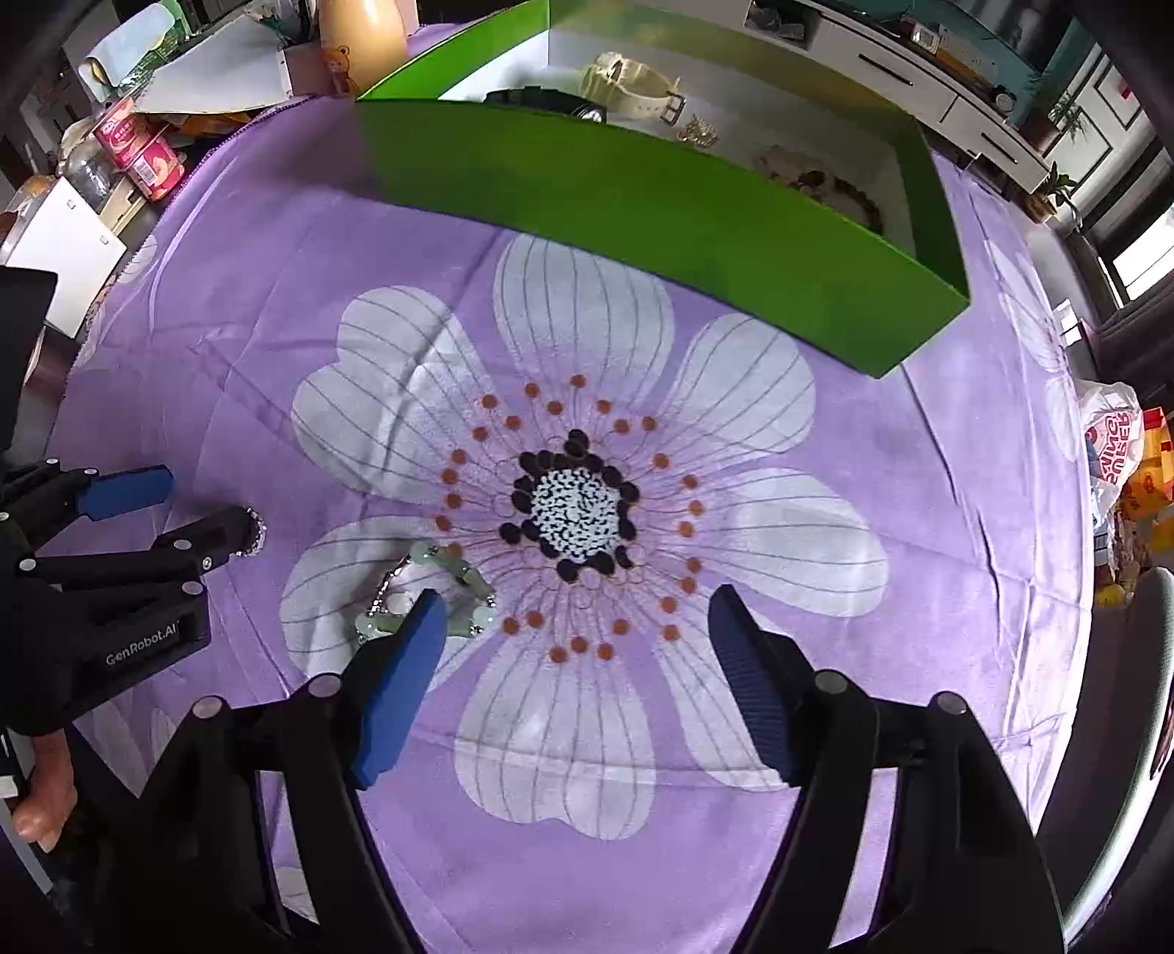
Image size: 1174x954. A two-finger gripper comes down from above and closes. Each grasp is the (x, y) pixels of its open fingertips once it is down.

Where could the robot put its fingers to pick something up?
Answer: [[691, 157], [707, 122]]

